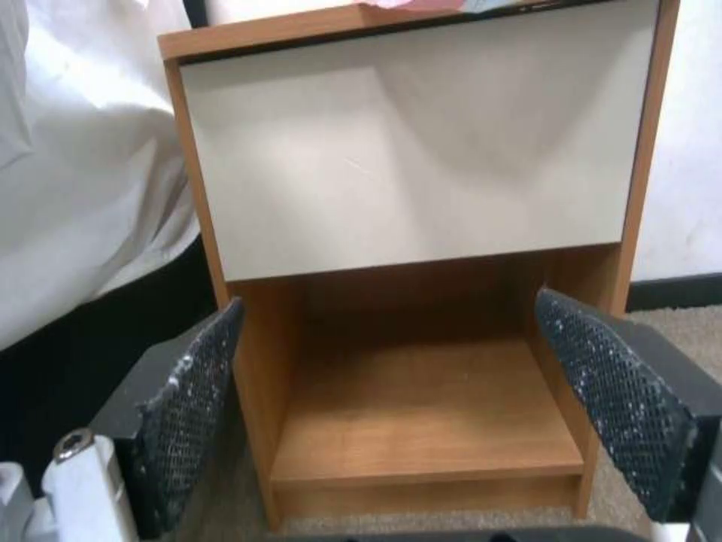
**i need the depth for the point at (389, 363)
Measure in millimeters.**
598

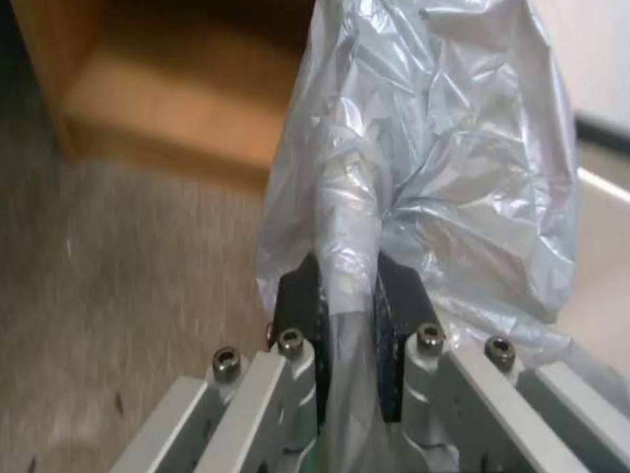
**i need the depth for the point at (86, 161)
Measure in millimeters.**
424

